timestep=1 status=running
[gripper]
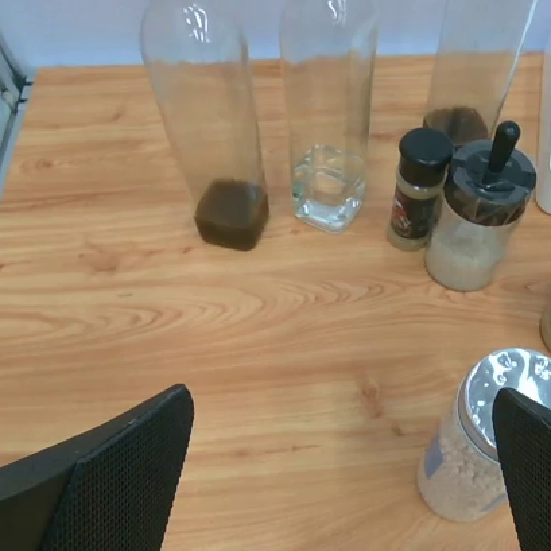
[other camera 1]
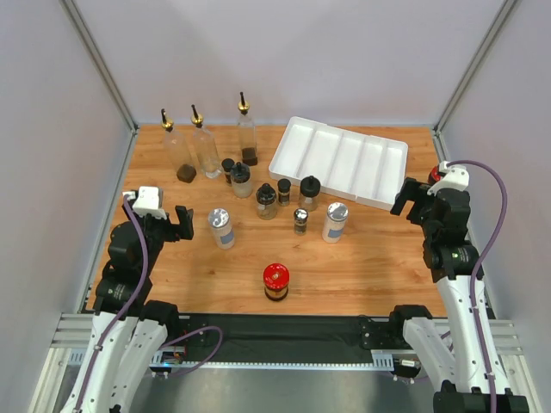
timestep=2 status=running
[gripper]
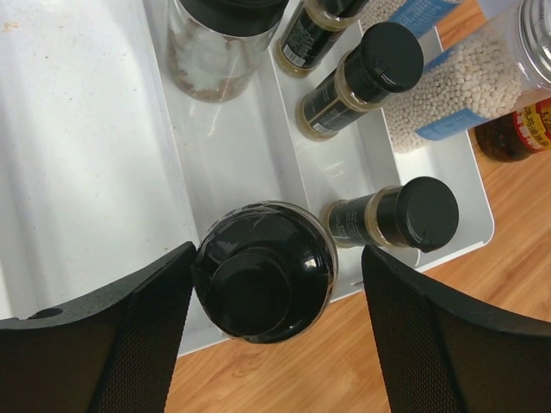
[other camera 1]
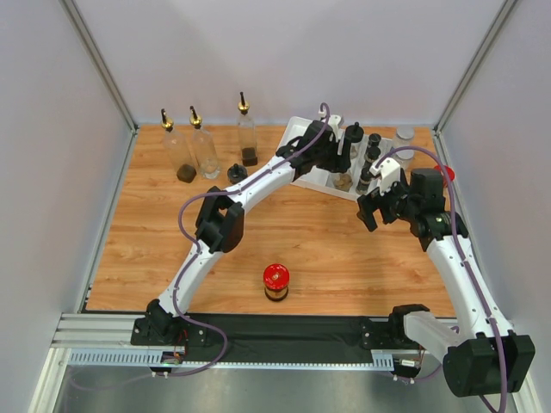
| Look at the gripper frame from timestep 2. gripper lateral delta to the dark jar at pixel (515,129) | 218 mm right |
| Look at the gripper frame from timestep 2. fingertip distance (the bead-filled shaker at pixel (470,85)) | 170 mm |
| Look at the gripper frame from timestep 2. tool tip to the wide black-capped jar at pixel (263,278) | 45 mm |
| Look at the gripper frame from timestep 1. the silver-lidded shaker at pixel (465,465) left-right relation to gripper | right |
